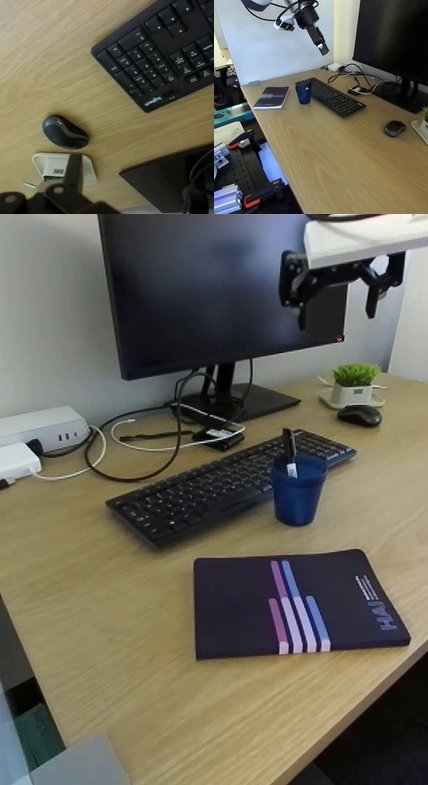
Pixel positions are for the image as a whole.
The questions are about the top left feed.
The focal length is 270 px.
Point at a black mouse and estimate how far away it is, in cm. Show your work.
Pixel: (64, 131)
Edges: (44, 121), (84, 147)
Apparent span = √((84 − 44)² + (147 − 121)²) = 48 px
True span ≈ 9.7 cm
Depth = focal length × true span ÷ apparent span = 270 × 9.7 ÷ 48 = 54.6 cm
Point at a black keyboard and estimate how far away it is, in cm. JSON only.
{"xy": [195, 38], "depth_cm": 34.6}
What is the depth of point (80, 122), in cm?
53.3
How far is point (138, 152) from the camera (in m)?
0.579
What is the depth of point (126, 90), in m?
0.428
